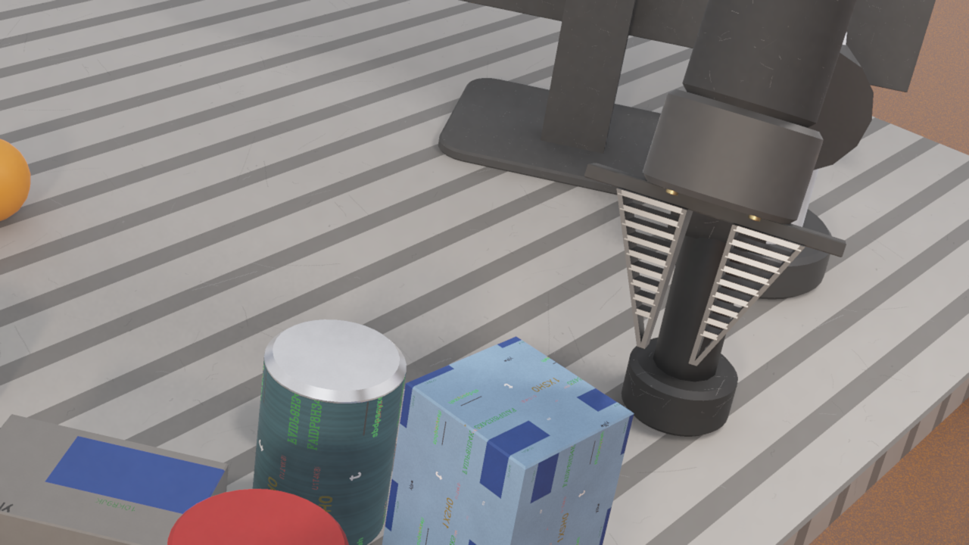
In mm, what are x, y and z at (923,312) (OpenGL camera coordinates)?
(333, -31, -1147)

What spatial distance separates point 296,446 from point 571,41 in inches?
22.63

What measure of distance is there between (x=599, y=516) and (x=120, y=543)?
8.72 inches

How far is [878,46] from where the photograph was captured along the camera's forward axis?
1.23 meters

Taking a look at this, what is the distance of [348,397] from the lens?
75.7 cm

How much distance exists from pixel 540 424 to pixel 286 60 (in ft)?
2.77

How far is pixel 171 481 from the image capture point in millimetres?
733

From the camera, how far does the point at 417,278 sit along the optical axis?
108.2 cm

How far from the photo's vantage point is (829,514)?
936 mm

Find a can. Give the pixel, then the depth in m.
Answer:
(331, 421), 0.761 m

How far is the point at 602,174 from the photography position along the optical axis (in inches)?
24.32

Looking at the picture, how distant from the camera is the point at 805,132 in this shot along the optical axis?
59.3cm

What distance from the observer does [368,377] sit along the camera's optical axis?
2.529ft

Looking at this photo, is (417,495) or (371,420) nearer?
(417,495)

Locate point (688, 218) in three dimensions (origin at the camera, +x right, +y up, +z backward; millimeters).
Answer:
(85, 22, -627)

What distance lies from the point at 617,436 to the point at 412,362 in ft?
1.24

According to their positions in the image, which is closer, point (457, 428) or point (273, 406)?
point (457, 428)

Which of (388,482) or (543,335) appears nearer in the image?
(388,482)
